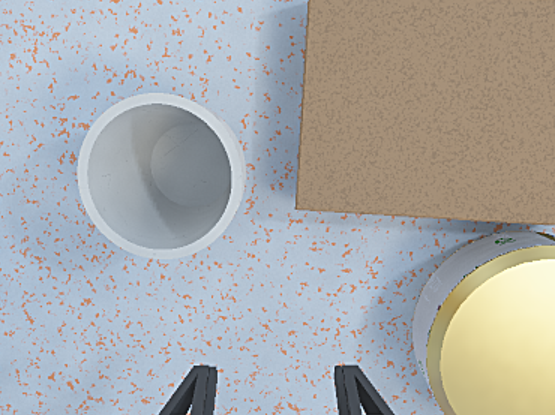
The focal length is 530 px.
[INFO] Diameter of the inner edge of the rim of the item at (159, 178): 2 in
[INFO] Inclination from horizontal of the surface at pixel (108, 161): 86°
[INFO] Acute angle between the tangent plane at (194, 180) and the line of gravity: 90°
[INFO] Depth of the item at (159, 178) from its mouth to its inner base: 2 in
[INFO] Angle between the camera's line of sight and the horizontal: 81°
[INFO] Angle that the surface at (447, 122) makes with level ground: 0°
